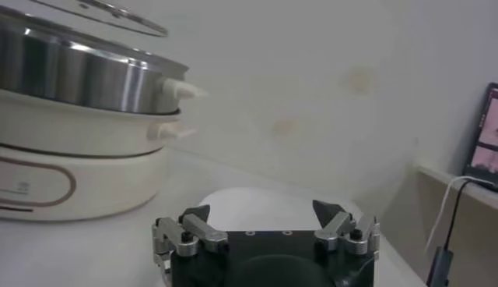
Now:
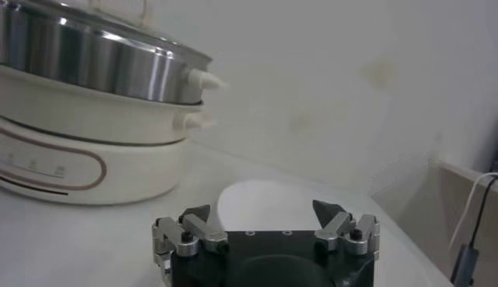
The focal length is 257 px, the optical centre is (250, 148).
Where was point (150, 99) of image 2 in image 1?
[124, 110]
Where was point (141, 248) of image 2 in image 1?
[113, 265]
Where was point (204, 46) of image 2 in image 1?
[184, 53]
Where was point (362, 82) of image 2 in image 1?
[342, 89]
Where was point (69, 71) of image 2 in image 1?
[34, 83]
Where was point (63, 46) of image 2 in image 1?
[27, 57]
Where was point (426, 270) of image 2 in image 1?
[403, 274]
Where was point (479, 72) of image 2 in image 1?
[450, 80]
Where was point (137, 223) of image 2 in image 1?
[110, 238]
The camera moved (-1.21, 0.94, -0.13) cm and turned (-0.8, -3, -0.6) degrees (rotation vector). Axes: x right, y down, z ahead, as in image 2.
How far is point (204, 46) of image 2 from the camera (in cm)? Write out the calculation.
Same point in image 1: (184, 53)
Lens distortion: small
Without the rotation = (184, 53) rotated by (0.8, 3, 0.6) degrees = (199, 49)
Parallax in x = 199 − 204 = -5 px, too small to triangulate
Estimated depth ≈ 68.2 cm
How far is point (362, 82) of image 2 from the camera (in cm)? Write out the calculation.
Same point in image 1: (342, 89)
Lens distortion: small
Without the rotation = (342, 89) rotated by (0.8, 3, 0.6) degrees = (358, 85)
Parallax in x = 358 − 362 = -4 px, too small to triangulate
Estimated depth ≈ 67.0 cm
